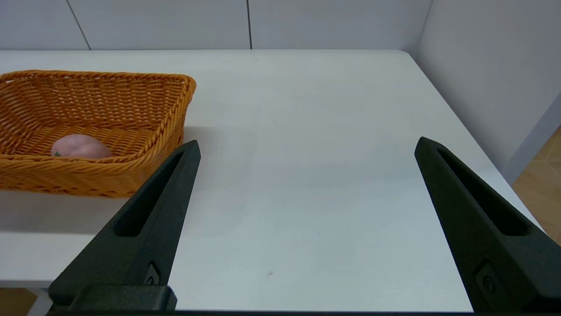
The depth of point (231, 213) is 12 inches.
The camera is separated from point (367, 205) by 13 inches.
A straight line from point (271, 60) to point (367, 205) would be 17 inches long.
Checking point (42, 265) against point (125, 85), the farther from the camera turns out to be point (125, 85).
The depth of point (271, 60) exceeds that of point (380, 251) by 14 inches.
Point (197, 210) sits 13 inches from the camera.
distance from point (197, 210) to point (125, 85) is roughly 9 inches
